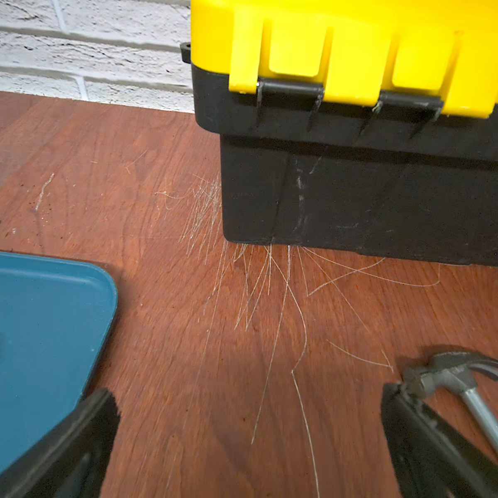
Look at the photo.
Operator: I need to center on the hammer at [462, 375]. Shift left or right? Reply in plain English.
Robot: That's right.
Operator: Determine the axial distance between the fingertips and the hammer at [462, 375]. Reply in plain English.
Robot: About 0.052 metres along the axis.
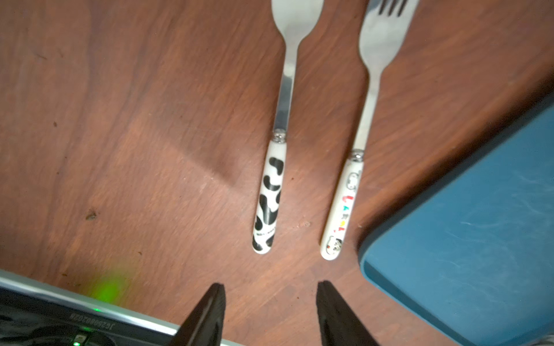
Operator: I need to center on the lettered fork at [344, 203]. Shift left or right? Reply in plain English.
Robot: That's right.
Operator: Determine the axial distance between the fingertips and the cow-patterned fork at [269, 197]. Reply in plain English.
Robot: About 0.040 metres along the axis.
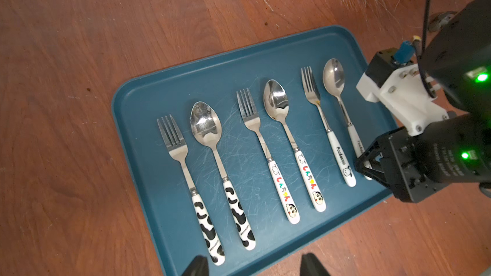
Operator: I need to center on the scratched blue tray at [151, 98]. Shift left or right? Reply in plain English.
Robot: That's left.
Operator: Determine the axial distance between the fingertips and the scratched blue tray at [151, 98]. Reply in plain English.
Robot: About 0.193 metres along the axis.
